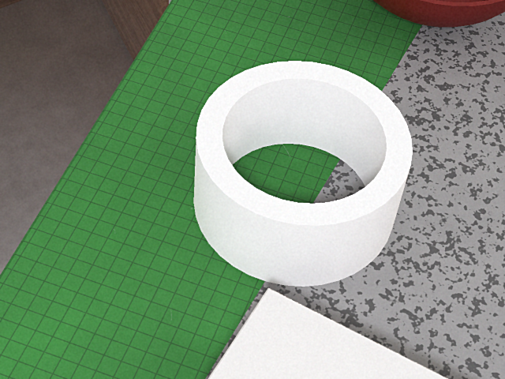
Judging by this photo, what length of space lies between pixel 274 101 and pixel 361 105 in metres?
0.044

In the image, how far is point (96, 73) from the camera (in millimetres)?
1739

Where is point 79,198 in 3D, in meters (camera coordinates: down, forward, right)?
(0.004, 0.509, -0.085)

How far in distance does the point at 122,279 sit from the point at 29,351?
0.179ft

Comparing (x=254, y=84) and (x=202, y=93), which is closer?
(x=254, y=84)

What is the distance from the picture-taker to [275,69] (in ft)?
1.655

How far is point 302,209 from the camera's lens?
1.484ft

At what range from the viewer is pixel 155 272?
0.485 meters

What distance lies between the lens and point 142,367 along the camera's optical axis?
45.4 cm

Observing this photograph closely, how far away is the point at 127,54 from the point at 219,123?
132.1cm

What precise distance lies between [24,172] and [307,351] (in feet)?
4.079

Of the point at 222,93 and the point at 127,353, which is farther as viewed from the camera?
the point at 222,93

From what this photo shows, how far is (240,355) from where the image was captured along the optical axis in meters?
0.412

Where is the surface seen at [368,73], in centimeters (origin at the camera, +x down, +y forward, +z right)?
(-6.4, 57.6, 6.4)

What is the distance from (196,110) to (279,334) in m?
0.169

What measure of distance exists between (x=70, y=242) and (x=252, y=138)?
4.16 inches

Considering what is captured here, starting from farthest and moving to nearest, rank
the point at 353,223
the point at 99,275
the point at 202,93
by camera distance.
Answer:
the point at 202,93 → the point at 99,275 → the point at 353,223

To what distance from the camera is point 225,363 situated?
16.13 inches

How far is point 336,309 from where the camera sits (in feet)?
1.570

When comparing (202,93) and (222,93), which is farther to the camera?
(202,93)

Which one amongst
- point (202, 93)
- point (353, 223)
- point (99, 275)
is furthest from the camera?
point (202, 93)

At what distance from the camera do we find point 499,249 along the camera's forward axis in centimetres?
50.6

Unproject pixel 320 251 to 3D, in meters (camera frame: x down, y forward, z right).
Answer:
(0.028, 0.464, 0.030)
